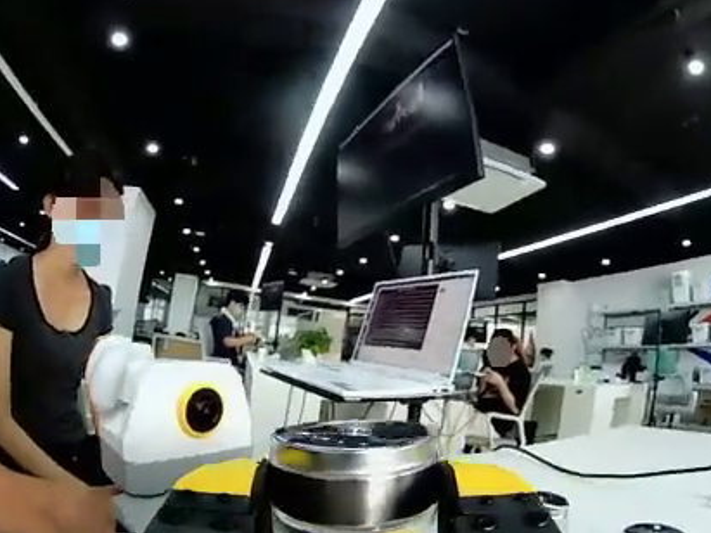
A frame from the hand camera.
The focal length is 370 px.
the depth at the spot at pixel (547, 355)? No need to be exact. 4.9 m.
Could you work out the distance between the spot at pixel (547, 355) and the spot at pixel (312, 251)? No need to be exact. 4.2 m.
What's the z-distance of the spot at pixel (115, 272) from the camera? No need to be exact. 3.9 m.
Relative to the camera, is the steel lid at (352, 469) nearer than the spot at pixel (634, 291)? Yep.
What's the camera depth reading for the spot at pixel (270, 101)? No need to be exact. 3.1 m.
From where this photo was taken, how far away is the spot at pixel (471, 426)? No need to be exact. 2.1 m.
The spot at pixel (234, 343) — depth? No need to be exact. 3.4 m.
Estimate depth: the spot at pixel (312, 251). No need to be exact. 6.2 m.
